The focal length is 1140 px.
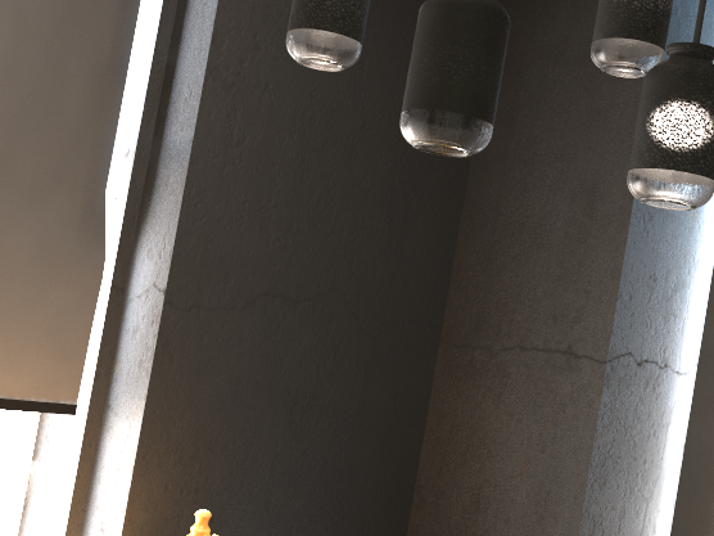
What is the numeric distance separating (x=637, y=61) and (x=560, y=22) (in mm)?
29621

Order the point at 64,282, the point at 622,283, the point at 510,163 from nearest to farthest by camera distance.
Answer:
the point at 64,282
the point at 622,283
the point at 510,163

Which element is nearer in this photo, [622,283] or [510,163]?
[622,283]

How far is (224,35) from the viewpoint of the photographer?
3.18 m

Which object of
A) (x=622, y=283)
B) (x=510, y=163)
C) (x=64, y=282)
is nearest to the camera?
(x=64, y=282)

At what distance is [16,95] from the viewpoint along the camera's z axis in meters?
3.03

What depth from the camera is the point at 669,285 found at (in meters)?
3.53

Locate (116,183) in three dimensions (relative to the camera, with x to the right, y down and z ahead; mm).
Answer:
(-708, -249, 3328)

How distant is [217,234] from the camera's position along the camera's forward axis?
3.23 metres

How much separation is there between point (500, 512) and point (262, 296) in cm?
102

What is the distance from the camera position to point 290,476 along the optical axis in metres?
3.48

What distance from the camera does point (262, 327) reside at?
11.0 ft

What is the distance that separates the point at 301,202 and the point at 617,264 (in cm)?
96

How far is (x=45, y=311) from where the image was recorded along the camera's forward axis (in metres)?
3.13

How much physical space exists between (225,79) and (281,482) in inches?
48.2

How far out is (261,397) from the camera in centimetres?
338

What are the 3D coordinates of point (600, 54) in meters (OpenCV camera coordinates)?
(6.55, -5.74, 30.60)

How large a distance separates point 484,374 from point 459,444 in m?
0.25

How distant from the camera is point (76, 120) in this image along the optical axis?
3150mm

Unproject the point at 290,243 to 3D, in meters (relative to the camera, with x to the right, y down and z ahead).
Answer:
(-0.20, -0.07, 3.41)

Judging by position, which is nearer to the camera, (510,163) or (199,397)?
(199,397)

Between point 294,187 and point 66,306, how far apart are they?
0.75 m

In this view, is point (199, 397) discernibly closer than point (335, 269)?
Yes
